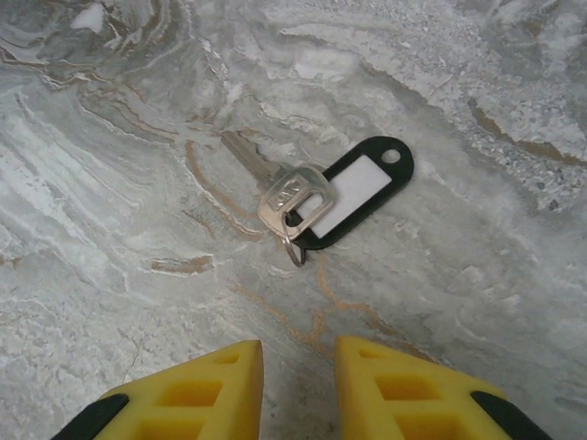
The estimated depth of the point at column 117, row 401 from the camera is 6.3 cm.
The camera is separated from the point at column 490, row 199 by 10.7 cm.
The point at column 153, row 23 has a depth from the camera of 17.0 cm.
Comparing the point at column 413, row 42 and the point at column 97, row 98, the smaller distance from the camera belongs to the point at column 413, row 42.
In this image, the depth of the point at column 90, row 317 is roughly 12.9 cm.
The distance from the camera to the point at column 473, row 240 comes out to 10.5 cm.
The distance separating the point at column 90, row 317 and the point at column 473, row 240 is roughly 13.3 cm.
